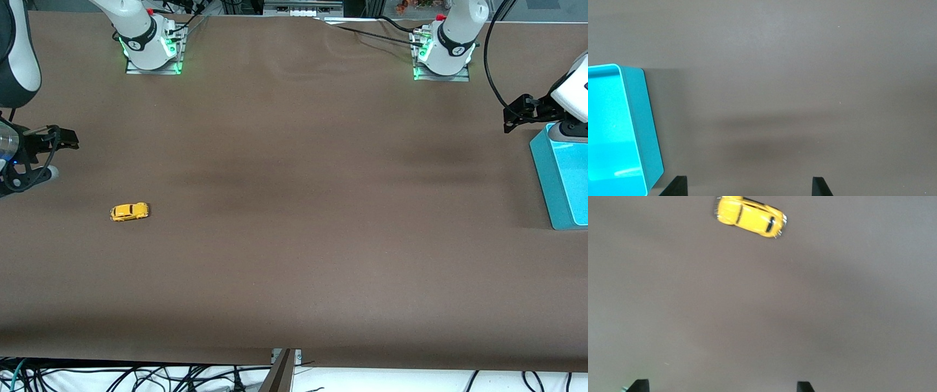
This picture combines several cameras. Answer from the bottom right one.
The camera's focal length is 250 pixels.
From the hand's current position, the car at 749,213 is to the right.
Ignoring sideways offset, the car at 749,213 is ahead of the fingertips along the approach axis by 23.2 centimetres.
